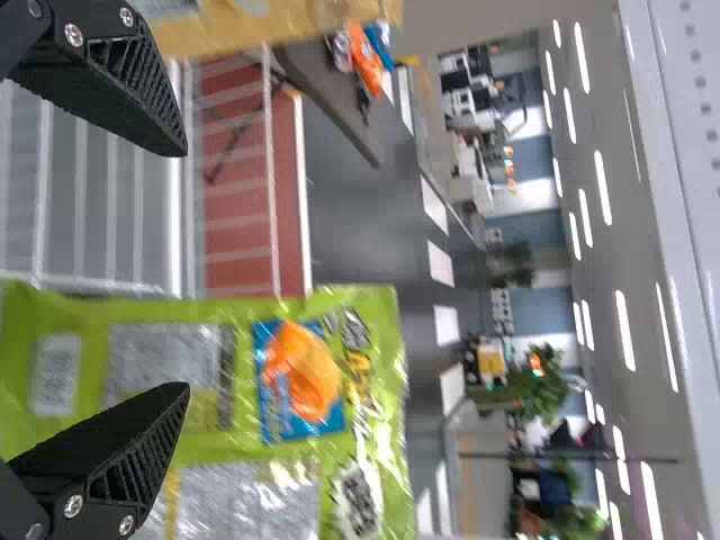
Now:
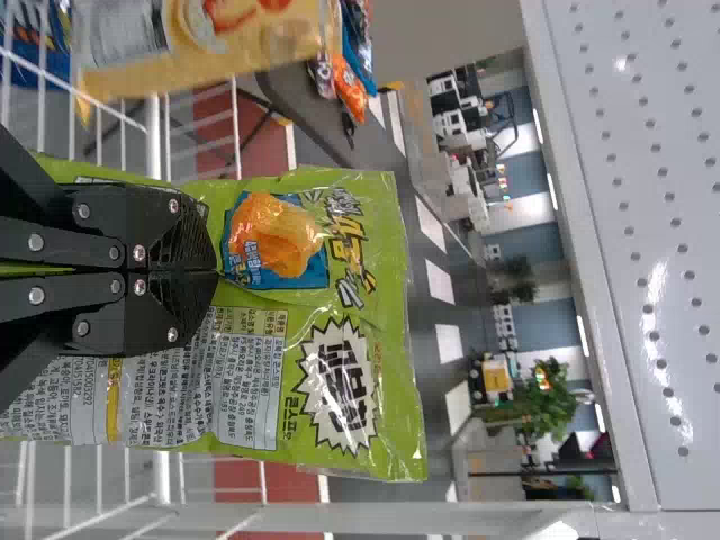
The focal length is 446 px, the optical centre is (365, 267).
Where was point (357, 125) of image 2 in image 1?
[371, 101]
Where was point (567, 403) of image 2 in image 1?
[559, 389]
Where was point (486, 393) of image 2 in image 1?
[480, 375]
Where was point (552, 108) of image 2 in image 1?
[646, 101]
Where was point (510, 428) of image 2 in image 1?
[501, 410]
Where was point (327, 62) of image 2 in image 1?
[346, 33]
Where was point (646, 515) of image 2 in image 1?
out of view
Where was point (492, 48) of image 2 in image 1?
[512, 26]
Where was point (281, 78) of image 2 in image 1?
[299, 49]
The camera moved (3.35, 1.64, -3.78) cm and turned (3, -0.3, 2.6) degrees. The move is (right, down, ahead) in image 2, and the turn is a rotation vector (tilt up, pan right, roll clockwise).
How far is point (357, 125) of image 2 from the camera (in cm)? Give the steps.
Same point in image 1: (371, 101)
Lens distortion: small
Corrected for the turn = (371, 101) rotated by (-3, 0.3, -2.6) degrees = (366, 127)
Shift in x = 366 - 357 = 9 px, too small to triangulate
Depth ≈ 159.3 cm
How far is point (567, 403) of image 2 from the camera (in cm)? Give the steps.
Same point in image 1: (559, 389)
Lens distortion: small
Corrected for the turn = (559, 389) rotated by (-3, 0.3, -2.6) degrees = (571, 406)
Shift in x = 571 - 567 = 4 px, too small to triangulate
Depth ≈ 610.5 cm
